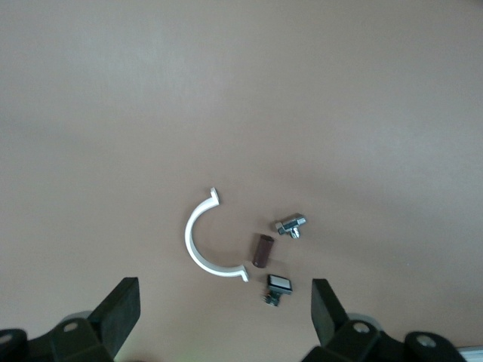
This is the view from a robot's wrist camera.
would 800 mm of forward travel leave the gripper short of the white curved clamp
no
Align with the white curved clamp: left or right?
left
